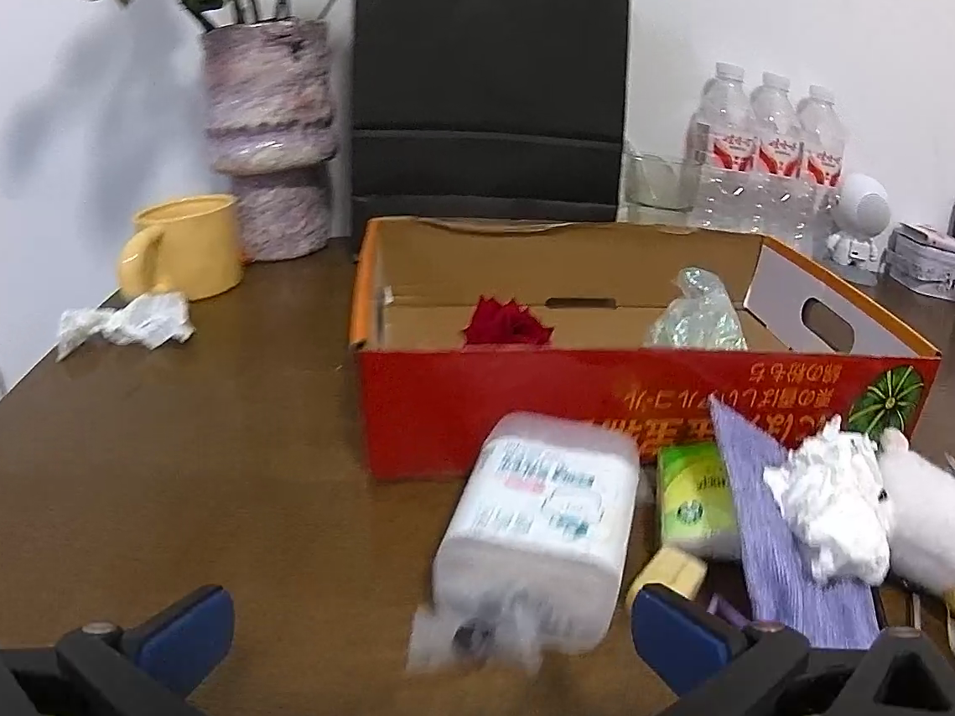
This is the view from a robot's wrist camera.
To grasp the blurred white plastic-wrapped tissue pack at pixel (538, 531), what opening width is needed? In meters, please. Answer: 0.06m.
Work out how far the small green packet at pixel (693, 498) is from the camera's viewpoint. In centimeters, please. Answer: 25cm.
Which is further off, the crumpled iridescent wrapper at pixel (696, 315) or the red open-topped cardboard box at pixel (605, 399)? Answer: The crumpled iridescent wrapper.
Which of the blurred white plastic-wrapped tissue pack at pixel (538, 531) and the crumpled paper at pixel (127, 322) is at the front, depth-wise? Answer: The blurred white plastic-wrapped tissue pack.
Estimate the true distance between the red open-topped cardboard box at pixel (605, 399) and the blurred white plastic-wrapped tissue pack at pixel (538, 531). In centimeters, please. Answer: 9cm.
